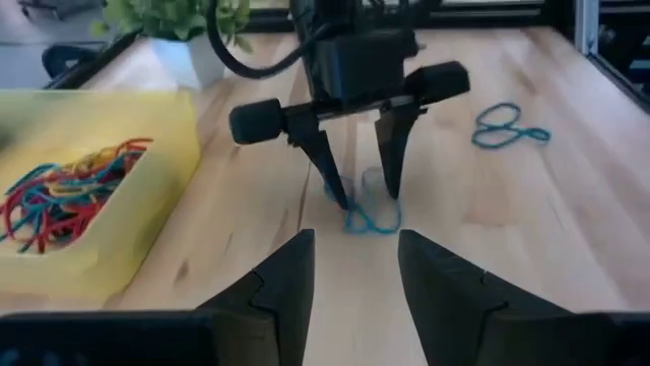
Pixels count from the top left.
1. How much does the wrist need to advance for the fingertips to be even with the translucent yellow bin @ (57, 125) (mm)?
Something like 254 millimeters.
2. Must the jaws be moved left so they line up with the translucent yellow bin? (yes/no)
yes
